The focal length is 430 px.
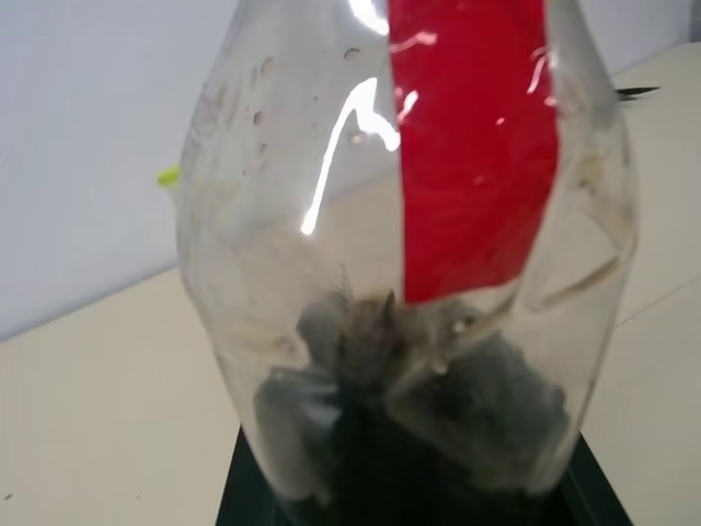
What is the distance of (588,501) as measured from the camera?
0.06 meters

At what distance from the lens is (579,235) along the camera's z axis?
0.22 metres

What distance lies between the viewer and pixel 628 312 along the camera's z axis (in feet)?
0.78

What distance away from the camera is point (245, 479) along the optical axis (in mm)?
62

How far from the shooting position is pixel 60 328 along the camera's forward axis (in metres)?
0.45

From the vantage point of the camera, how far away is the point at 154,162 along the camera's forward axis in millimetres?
458

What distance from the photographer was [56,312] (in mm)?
470

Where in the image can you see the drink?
(437,439)

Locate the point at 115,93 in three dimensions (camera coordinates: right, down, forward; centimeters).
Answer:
(-23.2, -17.0, 42.3)

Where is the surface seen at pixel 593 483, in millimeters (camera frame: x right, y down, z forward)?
(36, 32, 62)

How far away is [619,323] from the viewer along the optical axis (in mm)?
231
